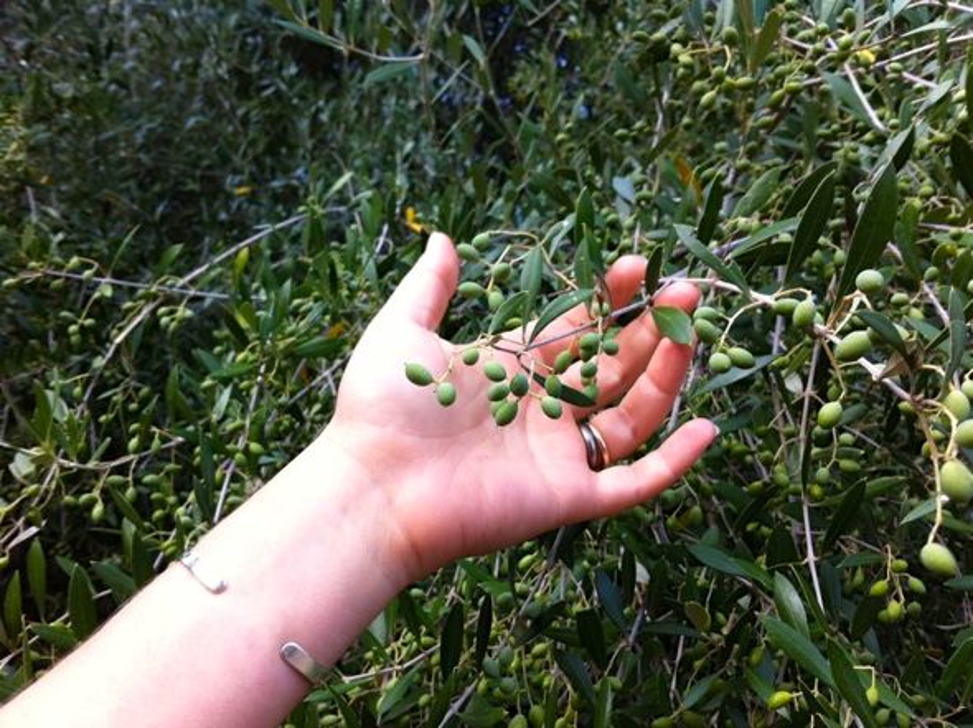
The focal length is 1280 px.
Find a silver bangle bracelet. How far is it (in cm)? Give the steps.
Pixel: (286, 647)
Edges: (182, 555), (324, 680)
Span in pixels = √((324 - 182)² + (680 - 555)²) = 189 px
Physical span ≈ 6.5 cm
Distance = focal length × physical span / span in pixels = 1280 × 6.5 / 189 = 44.0 cm
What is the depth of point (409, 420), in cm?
45.9
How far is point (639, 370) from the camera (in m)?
0.472
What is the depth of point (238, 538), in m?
0.450
